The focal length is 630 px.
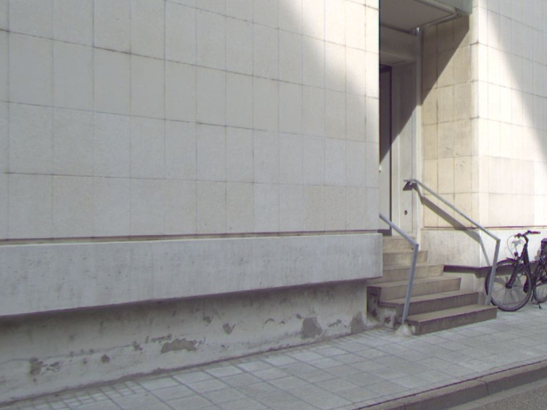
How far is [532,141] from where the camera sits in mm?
9201

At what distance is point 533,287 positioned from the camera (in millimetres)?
9298

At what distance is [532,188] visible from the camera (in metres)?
9.18

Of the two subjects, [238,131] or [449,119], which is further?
[449,119]

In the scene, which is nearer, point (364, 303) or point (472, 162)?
point (364, 303)

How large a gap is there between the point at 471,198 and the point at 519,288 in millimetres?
1700

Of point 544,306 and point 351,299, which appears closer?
point 351,299

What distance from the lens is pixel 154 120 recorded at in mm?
5692

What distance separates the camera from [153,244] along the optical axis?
223 inches

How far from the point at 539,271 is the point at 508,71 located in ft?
9.50

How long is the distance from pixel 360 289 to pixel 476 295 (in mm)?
1933

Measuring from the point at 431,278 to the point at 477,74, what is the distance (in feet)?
9.27

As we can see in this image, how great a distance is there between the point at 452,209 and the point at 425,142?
3.55 ft

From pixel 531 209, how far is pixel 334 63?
4291mm

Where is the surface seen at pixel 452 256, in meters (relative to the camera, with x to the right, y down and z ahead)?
(2.56, 0.71, 8.78)

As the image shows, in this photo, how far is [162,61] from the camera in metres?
5.73

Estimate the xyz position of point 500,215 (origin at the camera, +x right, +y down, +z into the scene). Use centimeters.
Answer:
(326, 15, 870)

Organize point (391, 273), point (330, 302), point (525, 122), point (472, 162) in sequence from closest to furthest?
point (330, 302) < point (391, 273) < point (472, 162) < point (525, 122)

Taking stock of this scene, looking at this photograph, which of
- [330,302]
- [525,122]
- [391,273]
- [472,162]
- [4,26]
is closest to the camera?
[4,26]

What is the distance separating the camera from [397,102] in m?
9.61

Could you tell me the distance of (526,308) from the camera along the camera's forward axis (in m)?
8.48

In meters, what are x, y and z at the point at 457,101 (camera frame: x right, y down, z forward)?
(2.64, -1.43, 8.76)

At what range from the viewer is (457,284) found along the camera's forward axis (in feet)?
27.4
